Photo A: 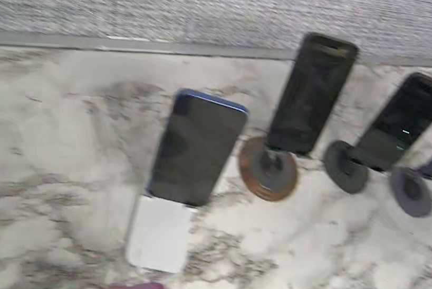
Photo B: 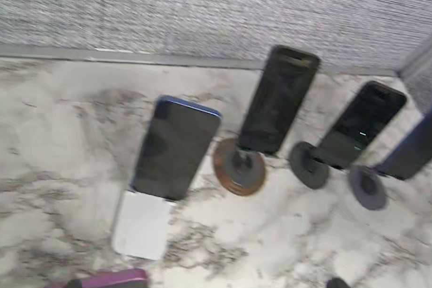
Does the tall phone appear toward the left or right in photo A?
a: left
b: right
b: right

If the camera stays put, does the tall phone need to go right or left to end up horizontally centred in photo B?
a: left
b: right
a: left

